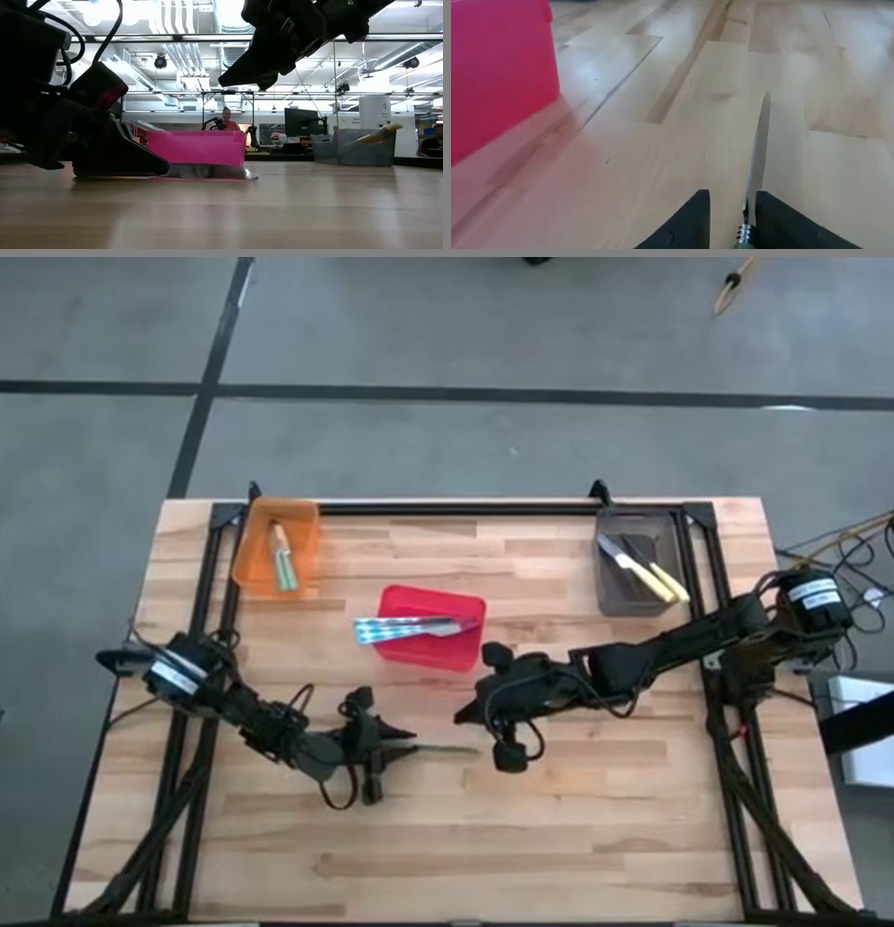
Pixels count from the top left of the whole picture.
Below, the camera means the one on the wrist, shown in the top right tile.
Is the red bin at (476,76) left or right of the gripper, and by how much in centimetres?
Close to 12.4 centimeters to the left.
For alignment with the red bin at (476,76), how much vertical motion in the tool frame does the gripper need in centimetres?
Looks like 4.4 centimeters up.
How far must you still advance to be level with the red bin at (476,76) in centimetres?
Around 4.7 centimeters to go.
